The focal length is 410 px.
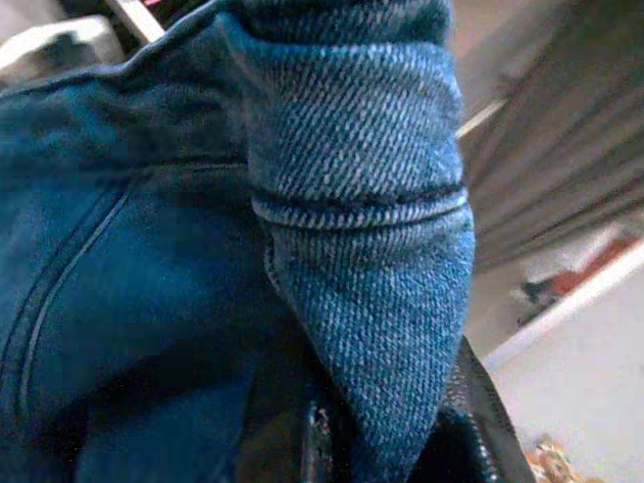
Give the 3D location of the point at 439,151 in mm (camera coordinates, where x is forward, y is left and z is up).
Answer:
(61, -18, 13)

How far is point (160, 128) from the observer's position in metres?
0.10

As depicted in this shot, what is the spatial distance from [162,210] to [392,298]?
7.0 cm

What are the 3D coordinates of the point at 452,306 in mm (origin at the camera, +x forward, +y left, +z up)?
(60, -19, -10)

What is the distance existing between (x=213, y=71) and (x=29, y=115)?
0.227 feet

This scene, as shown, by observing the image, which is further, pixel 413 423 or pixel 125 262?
pixel 125 262

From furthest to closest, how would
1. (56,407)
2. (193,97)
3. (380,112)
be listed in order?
(56,407)
(193,97)
(380,112)

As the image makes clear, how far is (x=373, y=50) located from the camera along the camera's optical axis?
0.06 meters

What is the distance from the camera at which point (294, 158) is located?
0.06 meters

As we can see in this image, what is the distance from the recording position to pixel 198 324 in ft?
0.33

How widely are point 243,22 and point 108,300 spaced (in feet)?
0.26

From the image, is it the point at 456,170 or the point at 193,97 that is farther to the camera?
the point at 193,97

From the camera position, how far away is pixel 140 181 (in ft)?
0.35

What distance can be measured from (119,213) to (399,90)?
8.3 centimetres

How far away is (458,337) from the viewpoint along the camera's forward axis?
6.1 cm

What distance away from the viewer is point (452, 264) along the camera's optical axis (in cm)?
6.2

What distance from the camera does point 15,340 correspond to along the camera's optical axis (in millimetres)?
114

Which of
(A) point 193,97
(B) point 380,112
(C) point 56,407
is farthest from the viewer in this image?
(C) point 56,407

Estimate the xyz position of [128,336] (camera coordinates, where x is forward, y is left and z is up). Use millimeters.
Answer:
(107, 50, -25)

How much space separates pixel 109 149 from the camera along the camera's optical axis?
0.348ft

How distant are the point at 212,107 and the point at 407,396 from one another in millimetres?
65

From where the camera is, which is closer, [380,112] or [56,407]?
[380,112]

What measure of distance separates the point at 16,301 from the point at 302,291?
0.10m
